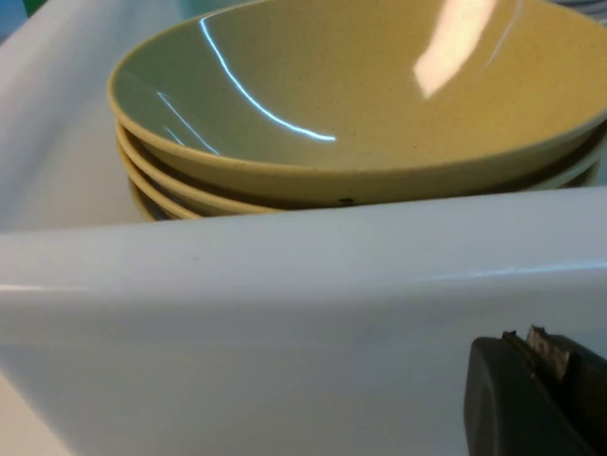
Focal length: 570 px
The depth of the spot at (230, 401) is 6.4 in.
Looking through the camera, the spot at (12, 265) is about 4.4 in away.
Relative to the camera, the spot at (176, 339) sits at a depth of 4.3 in.
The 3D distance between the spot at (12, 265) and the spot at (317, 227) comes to 2.3 in.
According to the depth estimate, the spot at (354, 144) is 13.1 in from the camera.
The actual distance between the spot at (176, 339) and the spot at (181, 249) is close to 0.7 in.
